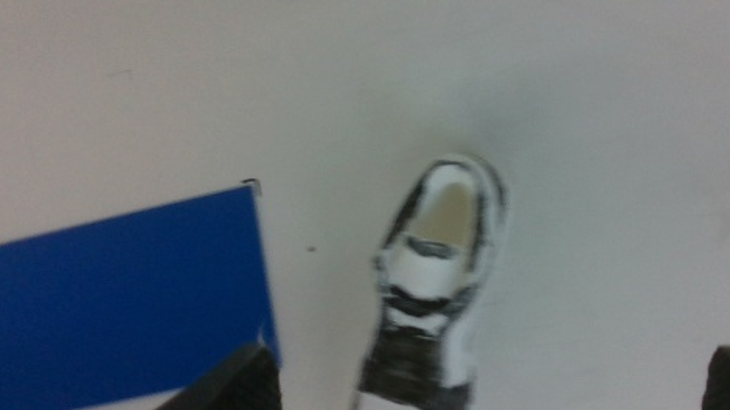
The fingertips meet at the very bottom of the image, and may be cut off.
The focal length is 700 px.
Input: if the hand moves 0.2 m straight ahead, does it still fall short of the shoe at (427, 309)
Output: no
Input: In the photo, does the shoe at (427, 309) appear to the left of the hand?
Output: yes
